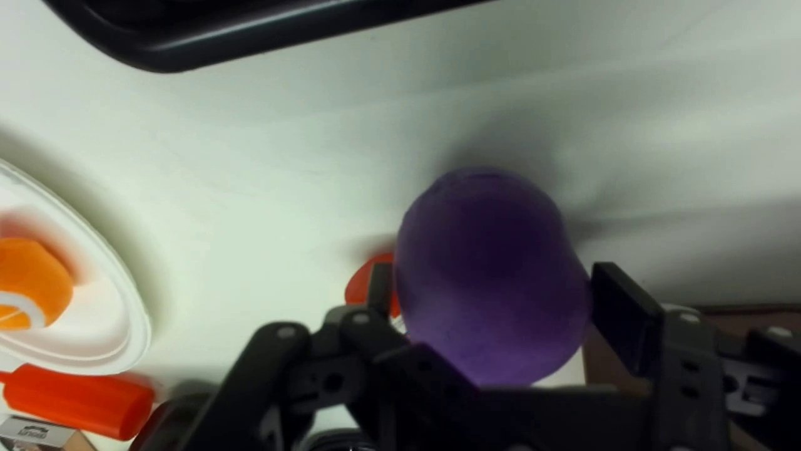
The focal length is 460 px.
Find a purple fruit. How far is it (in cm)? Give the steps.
Pixel: (490, 269)
Endpoints: (402, 317), (570, 243)
Size in pixels = √((570 − 402)² + (317 − 243)²) = 184 px
Actual size ≈ 6.1 cm
Distance from the camera = focal length × actual size / size in pixels = 460 × 6.1 / 184 = 15.2 cm
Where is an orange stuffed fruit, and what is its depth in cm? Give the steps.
Pixel: (30, 282)
Endpoints: (37, 241), (37, 327)
Size in pixels = 327 − 241 = 86 px
Actual size ≈ 4.7 cm
Distance from the camera = focal length × actual size / size in pixels = 460 × 4.7 / 86 = 25.1 cm
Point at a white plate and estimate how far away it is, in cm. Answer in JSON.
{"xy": [138, 319], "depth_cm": 27.2}
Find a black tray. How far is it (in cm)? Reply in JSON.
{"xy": [249, 41], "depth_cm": 13.9}
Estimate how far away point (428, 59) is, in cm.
16.0
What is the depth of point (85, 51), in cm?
18.4
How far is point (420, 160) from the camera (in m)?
0.18
